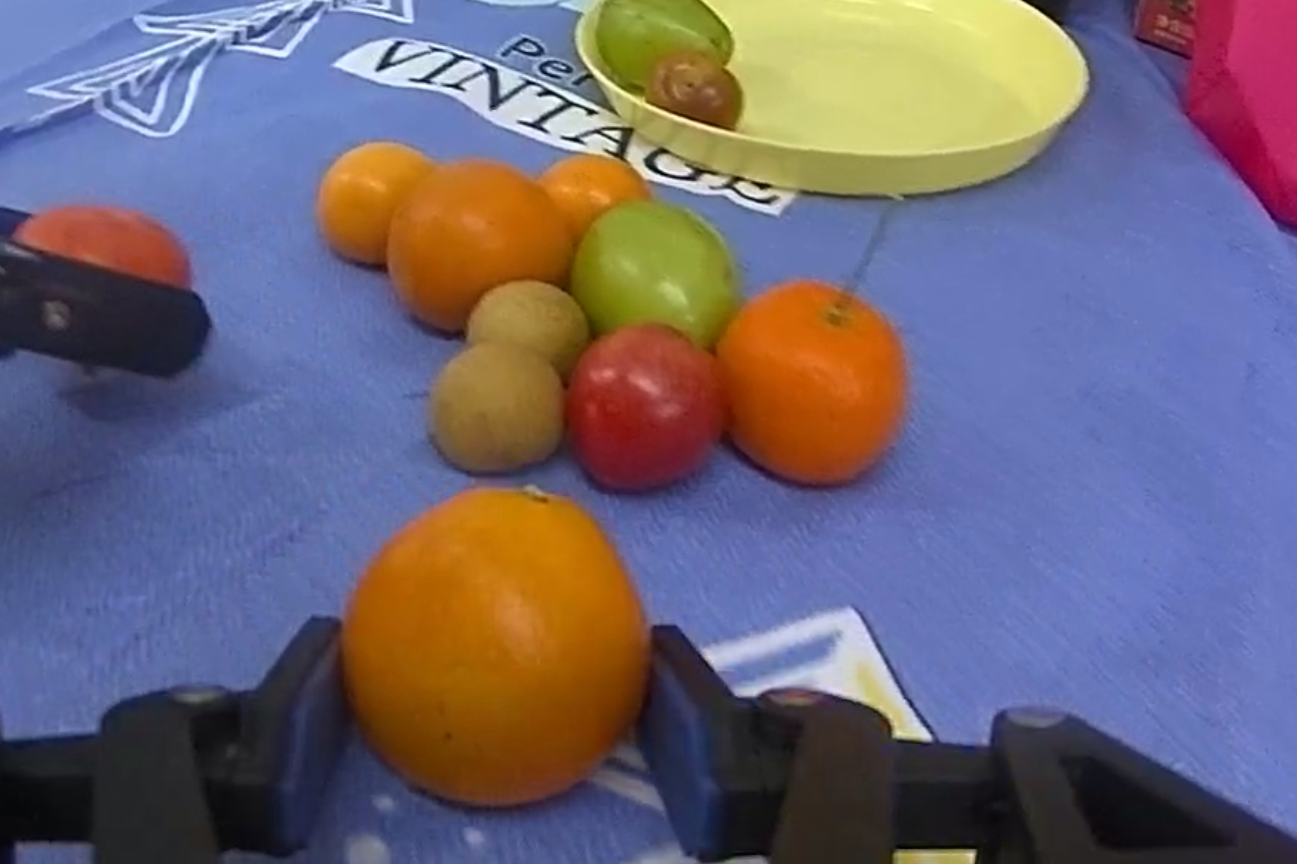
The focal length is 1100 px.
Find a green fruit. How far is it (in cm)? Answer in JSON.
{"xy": [653, 18], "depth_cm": 35.7}
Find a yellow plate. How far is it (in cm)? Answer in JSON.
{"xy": [885, 79], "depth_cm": 37.6}
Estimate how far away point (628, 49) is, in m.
0.36
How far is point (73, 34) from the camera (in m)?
0.43
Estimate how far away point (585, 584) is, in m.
0.12
